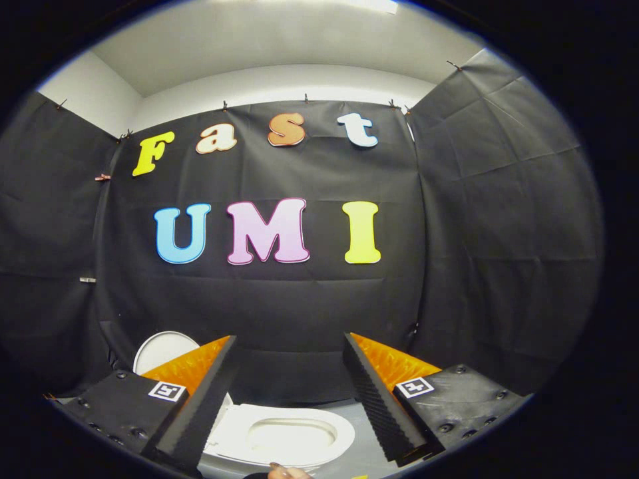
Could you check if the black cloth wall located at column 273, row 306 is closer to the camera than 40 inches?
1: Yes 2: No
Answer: 1
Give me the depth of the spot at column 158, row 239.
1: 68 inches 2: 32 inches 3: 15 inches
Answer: 2
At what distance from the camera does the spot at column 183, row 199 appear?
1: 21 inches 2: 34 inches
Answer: 2
